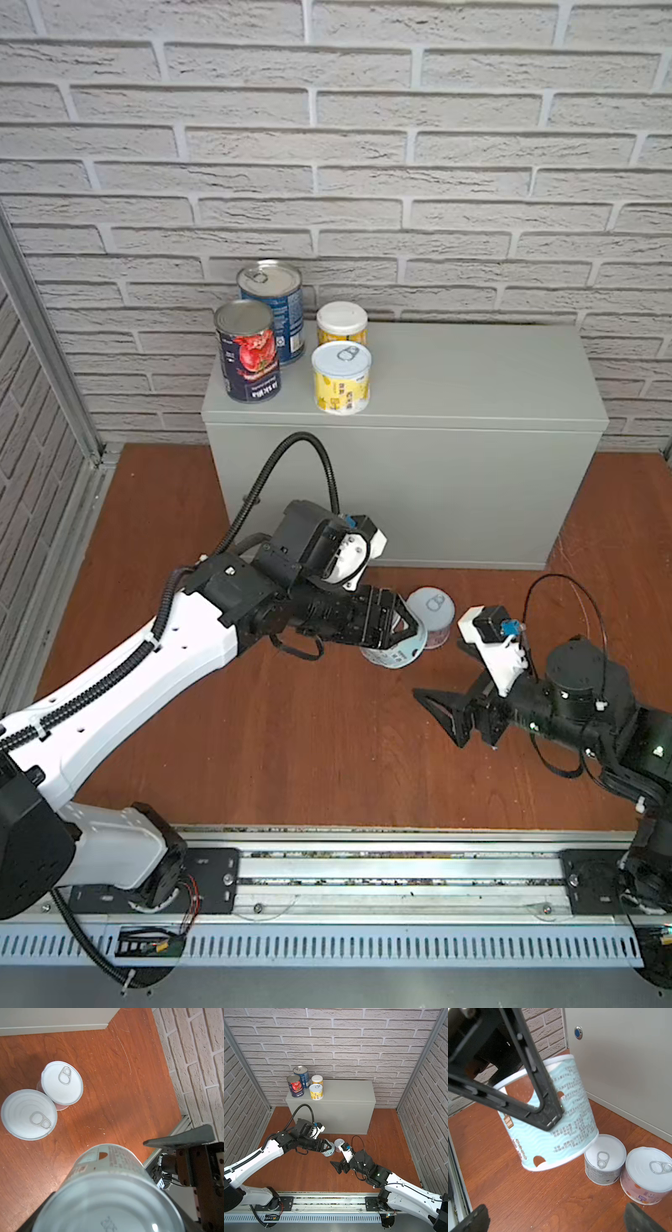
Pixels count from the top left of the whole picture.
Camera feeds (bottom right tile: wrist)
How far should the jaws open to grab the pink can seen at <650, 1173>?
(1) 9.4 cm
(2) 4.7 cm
1

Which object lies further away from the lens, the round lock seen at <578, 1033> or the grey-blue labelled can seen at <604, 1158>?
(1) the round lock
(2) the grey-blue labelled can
1

